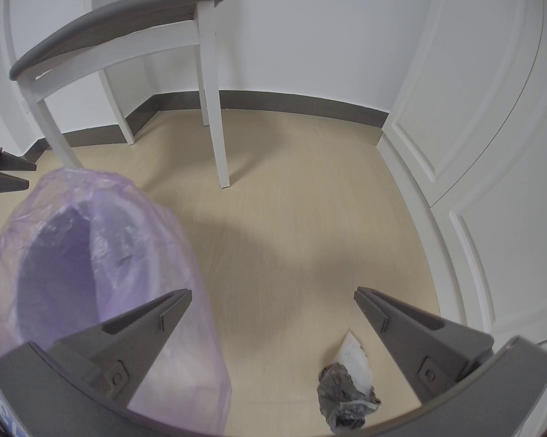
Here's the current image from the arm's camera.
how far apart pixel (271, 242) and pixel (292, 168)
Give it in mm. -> Around 266mm.
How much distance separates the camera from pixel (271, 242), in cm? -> Around 40.7cm.
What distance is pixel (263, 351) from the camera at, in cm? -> Around 28.8cm.
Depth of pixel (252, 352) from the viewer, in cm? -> Around 28.4cm.
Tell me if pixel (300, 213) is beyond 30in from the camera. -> No.
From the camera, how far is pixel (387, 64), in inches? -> Around 20.3in.
